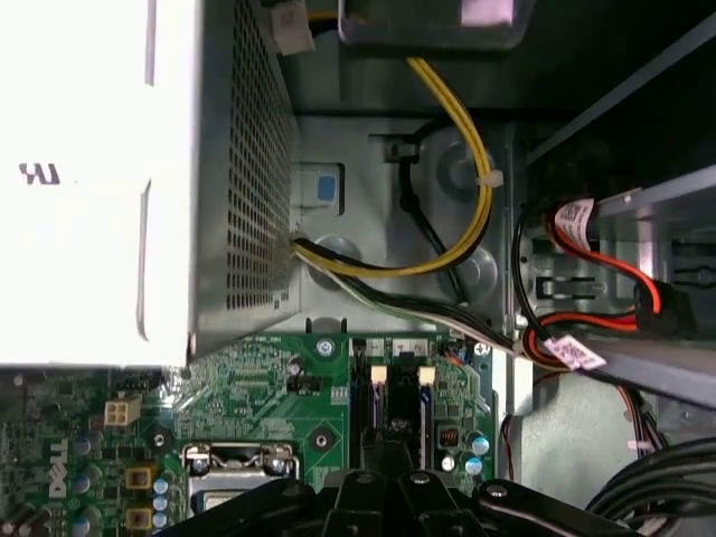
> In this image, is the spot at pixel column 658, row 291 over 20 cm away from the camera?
No.
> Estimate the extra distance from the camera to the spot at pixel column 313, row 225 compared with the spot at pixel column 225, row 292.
13.5 cm.
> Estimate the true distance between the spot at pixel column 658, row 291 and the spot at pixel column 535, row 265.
8.1 cm.
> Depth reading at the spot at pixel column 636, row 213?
14.4 cm.
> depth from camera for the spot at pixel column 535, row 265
21.6 cm.
